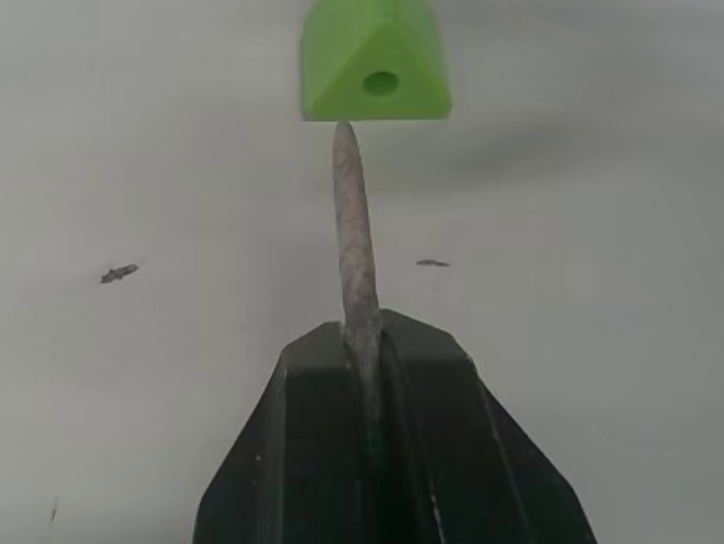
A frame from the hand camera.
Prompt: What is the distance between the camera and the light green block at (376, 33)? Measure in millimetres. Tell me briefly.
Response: Looks like 144 millimeters.

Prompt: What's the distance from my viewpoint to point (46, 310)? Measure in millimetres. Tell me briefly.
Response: I'd say 137 millimeters.

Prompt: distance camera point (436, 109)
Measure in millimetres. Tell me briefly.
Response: It's roughly 160 millimeters from the lens.

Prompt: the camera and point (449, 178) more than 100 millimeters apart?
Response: yes

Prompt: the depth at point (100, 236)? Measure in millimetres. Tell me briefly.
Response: About 146 millimeters from the camera.

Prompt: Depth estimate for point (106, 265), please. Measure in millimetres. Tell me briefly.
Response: Roughly 142 millimeters.

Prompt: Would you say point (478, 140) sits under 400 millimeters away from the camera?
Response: yes

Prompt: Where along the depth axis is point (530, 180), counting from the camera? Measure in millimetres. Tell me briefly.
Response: Close to 158 millimeters.

